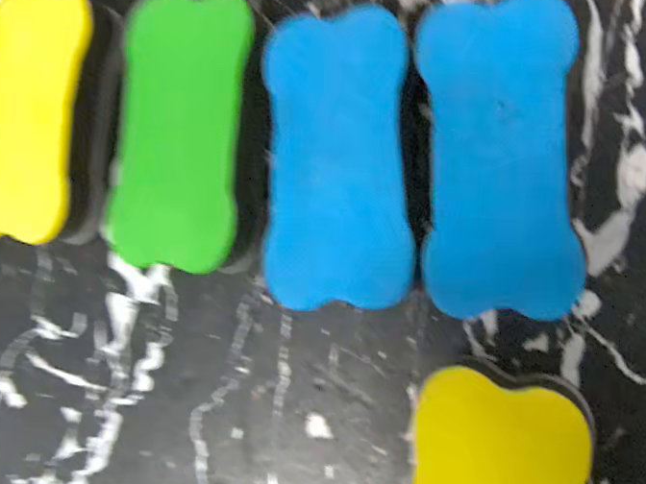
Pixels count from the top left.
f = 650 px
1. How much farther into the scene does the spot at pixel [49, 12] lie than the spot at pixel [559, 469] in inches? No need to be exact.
2
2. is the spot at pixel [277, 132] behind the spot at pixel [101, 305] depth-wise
no
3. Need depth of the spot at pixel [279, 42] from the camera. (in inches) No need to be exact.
7
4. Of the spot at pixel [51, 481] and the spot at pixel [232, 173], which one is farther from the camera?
spot at pixel [51, 481]
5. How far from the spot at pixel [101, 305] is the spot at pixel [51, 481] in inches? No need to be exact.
2
